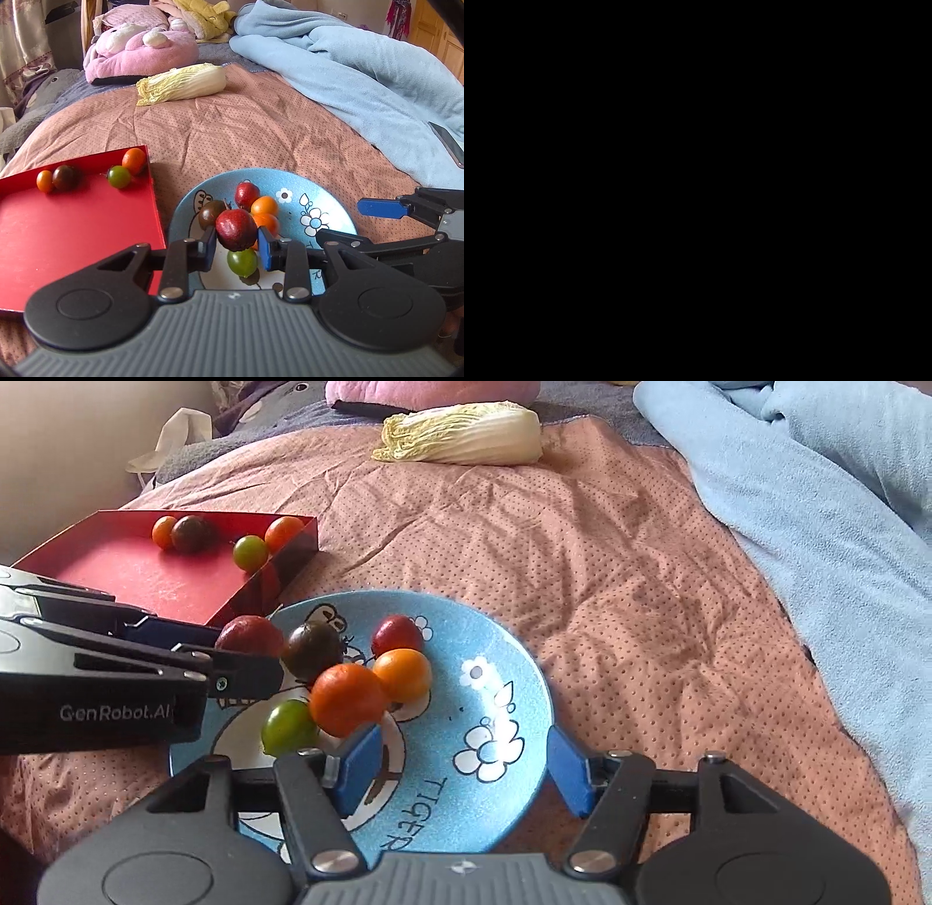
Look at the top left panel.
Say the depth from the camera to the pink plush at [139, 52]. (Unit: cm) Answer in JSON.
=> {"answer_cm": 46.6}
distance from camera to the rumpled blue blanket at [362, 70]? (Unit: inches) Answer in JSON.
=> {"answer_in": 17.6}
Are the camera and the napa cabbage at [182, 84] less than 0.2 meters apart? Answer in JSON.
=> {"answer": false}
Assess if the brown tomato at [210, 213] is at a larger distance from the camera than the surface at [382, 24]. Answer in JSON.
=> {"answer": false}
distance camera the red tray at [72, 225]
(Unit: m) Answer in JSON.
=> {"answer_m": 0.210}
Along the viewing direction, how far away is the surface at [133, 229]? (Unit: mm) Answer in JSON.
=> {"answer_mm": 223}
